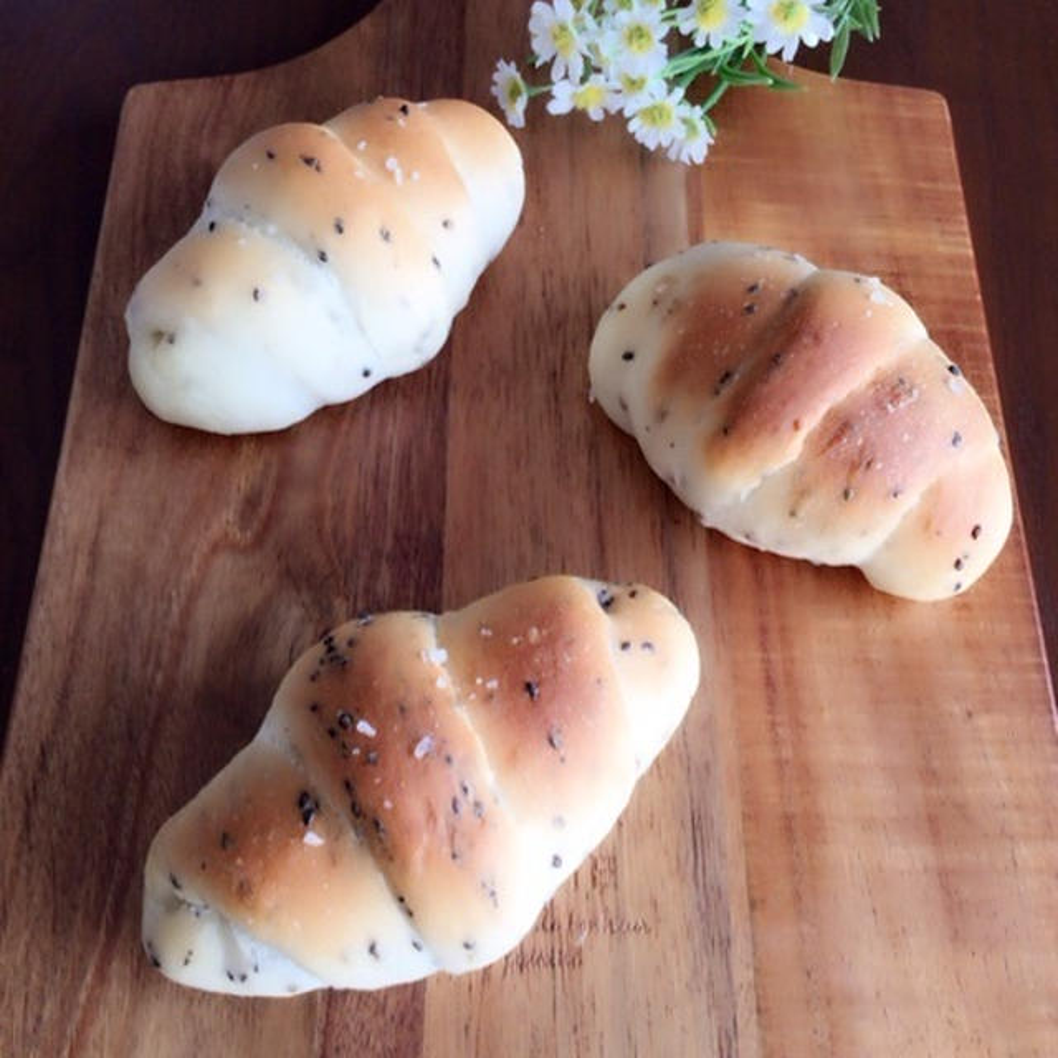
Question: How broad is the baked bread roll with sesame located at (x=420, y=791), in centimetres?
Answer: 7.3 centimetres.

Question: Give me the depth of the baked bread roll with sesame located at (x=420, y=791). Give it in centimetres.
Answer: 37.6 centimetres.

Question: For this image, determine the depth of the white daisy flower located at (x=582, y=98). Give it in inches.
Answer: 18.8 inches.

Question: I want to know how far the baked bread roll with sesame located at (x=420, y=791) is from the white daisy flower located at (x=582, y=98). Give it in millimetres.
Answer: 192 millimetres.

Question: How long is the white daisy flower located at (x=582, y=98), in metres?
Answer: 0.017 metres.

